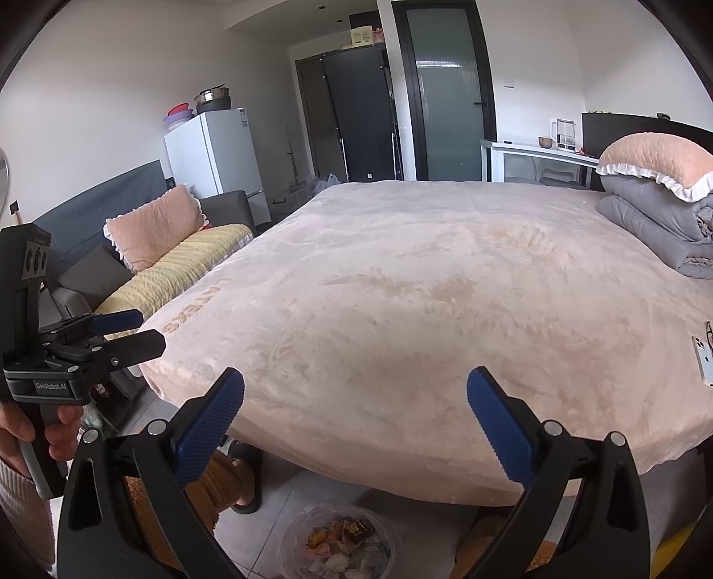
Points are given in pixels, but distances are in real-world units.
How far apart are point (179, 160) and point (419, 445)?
223.1cm

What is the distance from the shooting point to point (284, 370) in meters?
0.400

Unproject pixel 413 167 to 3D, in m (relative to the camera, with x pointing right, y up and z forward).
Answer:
(0.509, 1.085, 2.098)

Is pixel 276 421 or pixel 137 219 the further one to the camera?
pixel 137 219

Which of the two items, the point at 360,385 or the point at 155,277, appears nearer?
the point at 360,385

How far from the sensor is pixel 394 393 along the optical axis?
0.340 m

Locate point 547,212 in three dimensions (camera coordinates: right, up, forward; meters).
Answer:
(0.742, 0.318, 0.815)

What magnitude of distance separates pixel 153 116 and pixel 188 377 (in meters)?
2.139

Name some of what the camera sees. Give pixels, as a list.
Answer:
- phone [704, 365]

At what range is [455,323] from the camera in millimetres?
436

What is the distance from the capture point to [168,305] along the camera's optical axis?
2.059ft

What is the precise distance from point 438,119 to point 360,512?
242.7 cm

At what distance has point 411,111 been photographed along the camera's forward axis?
1.819 meters

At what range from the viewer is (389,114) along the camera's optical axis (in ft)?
5.759

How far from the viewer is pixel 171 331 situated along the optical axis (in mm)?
518

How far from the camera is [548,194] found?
1042 mm

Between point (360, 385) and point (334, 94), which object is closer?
point (360, 385)

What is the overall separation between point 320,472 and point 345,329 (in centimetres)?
25.7
